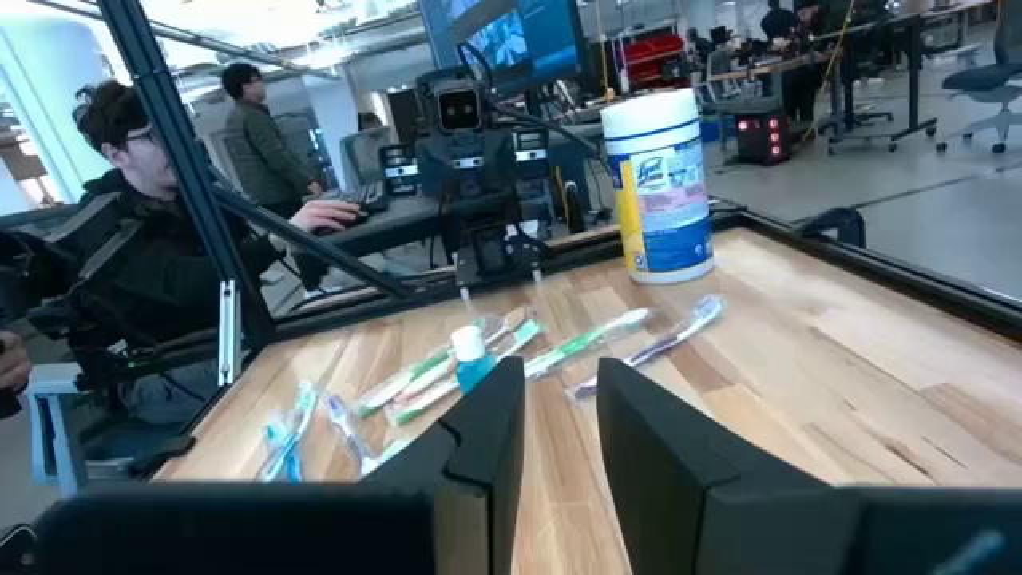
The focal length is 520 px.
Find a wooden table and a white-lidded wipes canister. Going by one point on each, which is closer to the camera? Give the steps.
Wooden table: pixel (831, 384), depth ~ 38.3 cm
White-lidded wipes canister: pixel (663, 186), depth ~ 58.1 cm
Compare the depths: 38.3 < 58.1
Closer to the camera: wooden table
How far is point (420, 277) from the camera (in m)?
0.851
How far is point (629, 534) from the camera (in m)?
0.086
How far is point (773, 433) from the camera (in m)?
0.349
